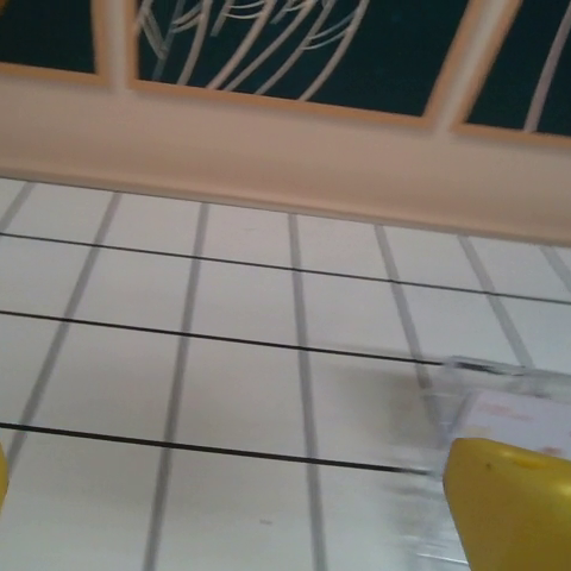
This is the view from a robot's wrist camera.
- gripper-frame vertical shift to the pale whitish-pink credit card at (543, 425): Down 115 mm.
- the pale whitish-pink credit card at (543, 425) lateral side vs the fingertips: Right.
